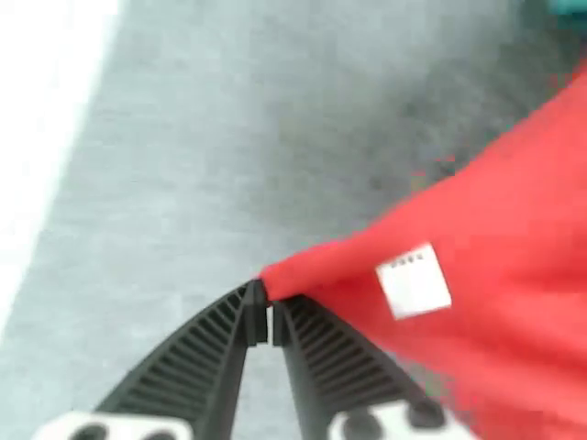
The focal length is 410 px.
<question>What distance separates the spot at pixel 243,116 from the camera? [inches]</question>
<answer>Estimated at 12.2 inches.</answer>
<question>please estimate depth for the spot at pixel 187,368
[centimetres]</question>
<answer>9.2 centimetres, roughly.</answer>
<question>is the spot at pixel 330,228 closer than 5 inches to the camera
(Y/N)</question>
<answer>N.</answer>
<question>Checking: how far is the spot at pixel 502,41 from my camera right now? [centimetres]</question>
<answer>About 25.3 centimetres from the camera.</answer>
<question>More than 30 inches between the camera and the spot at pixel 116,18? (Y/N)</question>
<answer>N.</answer>
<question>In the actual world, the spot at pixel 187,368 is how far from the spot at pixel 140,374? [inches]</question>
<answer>Estimated: 0.4 inches.</answer>
